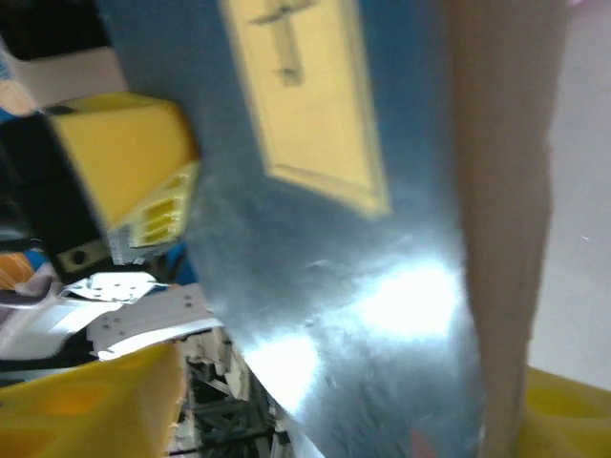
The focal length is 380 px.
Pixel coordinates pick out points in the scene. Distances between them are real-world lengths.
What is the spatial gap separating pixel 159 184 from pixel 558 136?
0.842 ft

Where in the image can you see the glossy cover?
(382, 286)

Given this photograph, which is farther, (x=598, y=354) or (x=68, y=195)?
(x=598, y=354)

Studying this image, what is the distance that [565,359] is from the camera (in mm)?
246

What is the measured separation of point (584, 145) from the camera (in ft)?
0.751

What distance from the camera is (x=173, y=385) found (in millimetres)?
91

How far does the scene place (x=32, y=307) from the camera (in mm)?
335

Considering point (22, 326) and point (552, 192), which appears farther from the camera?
point (22, 326)

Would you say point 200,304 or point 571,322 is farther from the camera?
point 200,304

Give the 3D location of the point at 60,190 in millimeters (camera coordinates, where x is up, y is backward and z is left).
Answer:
(15, -147, 96)

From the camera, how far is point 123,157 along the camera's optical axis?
0.092m

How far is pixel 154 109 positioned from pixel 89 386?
0.062 m

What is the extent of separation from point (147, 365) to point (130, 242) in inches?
2.01

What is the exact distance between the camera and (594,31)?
22.0 cm

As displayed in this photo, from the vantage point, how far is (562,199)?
9.56 inches

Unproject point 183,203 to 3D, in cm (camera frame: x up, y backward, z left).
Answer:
(0.7, -11.0, 3.5)

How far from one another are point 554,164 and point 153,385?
271 millimetres

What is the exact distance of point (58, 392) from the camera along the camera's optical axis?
0.072 metres
